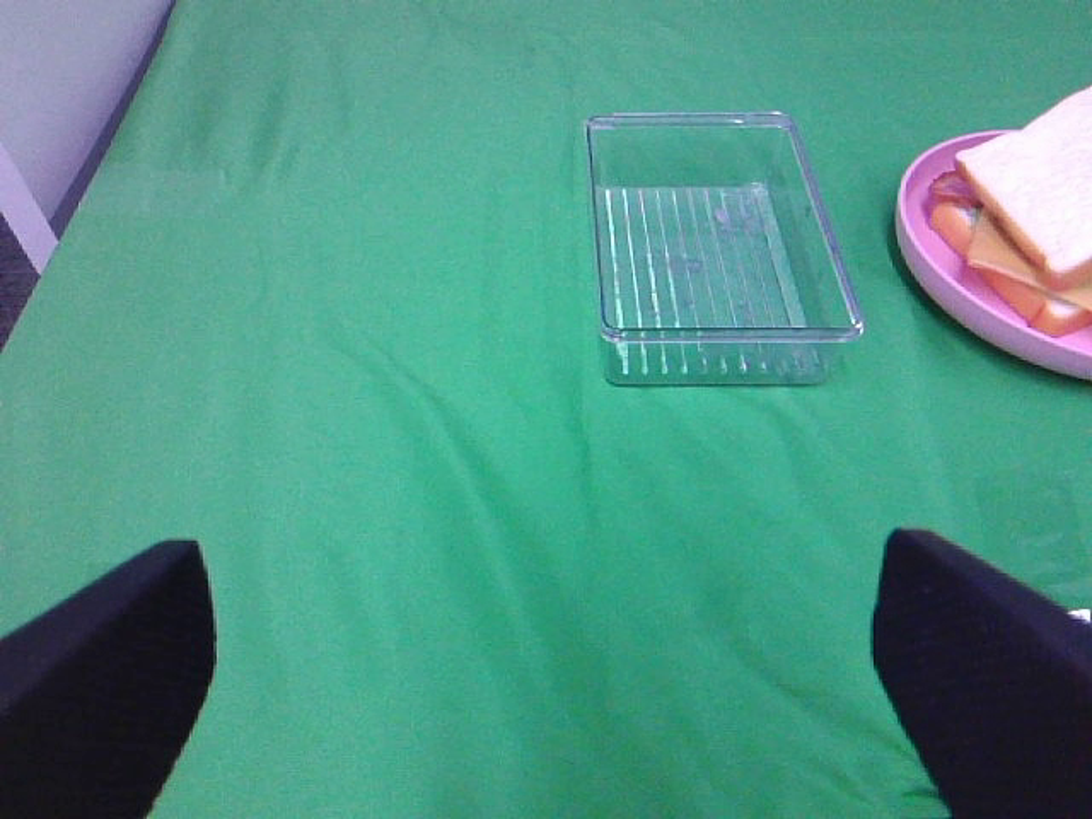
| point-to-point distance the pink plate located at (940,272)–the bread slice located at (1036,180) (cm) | 9.3 |
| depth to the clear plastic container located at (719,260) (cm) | 52.7 |
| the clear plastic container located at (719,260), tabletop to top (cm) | 4.4 |
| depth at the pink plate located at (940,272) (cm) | 47.8 |
